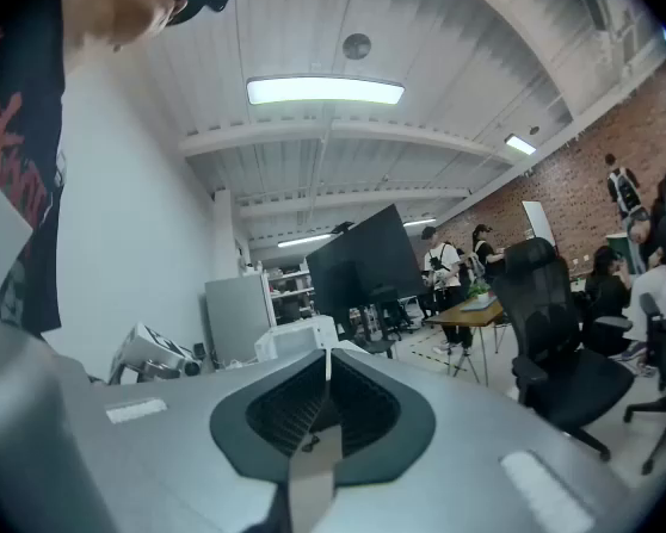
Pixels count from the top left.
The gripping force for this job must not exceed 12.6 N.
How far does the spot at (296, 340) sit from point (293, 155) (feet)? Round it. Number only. 7
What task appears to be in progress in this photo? The gripper appears to be held over a grey surface with nothing clearly in its grasp, so no specific task can be identified.
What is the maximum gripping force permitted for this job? 12.6 N
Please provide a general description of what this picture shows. A wide-angle view from a gripper over a grey surface shows a large room with a white ceiling, a brick wall, a black office chair, a dark screen, a wooden-topped table and several people in the background.
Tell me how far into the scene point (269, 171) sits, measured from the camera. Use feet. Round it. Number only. 7
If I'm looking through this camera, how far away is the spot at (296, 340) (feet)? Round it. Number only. 4
